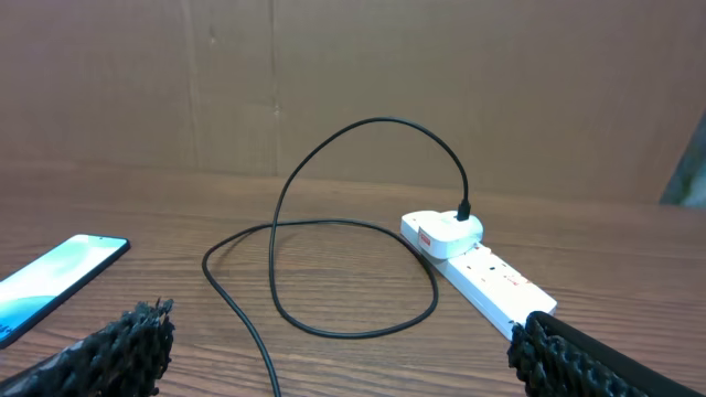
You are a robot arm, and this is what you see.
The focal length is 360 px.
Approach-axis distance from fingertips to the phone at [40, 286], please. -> 21 cm
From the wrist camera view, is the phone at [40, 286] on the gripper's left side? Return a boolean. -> true
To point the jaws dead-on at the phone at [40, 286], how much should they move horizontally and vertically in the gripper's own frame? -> left by 31 cm and down by 15 cm
